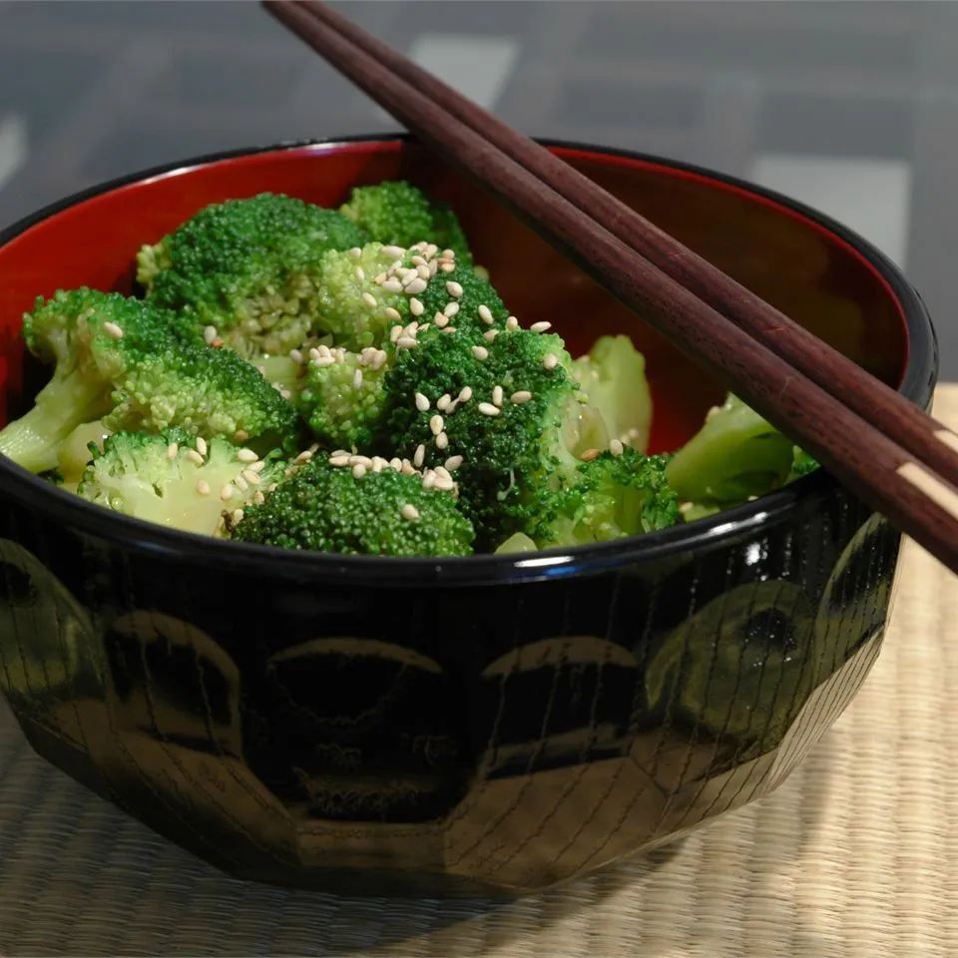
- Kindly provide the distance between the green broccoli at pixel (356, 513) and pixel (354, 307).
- 6.3 centimeters.
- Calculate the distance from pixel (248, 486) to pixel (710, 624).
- 8.1 centimeters.
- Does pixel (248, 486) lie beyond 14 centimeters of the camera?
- Yes.
